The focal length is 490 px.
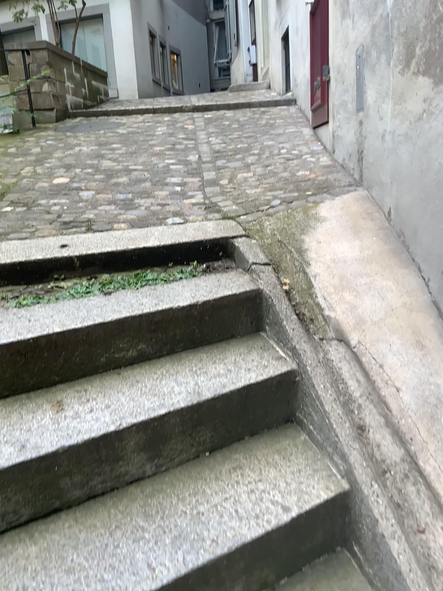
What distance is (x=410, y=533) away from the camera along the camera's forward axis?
118 cm

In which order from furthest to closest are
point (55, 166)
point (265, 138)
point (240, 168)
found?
point (265, 138), point (55, 166), point (240, 168)

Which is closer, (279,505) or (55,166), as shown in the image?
(279,505)

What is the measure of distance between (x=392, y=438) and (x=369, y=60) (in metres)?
1.80

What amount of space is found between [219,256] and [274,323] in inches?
20.1

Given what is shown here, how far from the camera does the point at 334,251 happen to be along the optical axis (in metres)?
1.98

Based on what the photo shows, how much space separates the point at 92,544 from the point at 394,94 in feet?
6.14

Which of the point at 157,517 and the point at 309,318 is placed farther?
the point at 309,318

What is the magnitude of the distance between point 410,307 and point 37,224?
1752 millimetres

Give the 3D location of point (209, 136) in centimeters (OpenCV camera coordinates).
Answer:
(-9, -133, 427)

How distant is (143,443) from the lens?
4.28 ft

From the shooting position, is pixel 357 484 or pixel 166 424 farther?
pixel 166 424

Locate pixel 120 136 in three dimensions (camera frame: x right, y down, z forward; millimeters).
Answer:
(-922, -1401, 4500)

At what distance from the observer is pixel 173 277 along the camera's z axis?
6.13 ft

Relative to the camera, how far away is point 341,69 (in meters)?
2.98

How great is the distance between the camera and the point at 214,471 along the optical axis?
1321mm

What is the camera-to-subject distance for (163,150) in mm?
3875

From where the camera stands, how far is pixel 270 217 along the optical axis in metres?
2.36

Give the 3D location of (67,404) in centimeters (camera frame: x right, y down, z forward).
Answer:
(-42, 31, 133)

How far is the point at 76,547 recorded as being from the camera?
3.56 feet

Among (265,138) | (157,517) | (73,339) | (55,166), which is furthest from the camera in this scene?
(265,138)

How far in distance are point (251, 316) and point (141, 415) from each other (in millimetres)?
651

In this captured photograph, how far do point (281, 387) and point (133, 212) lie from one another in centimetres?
137
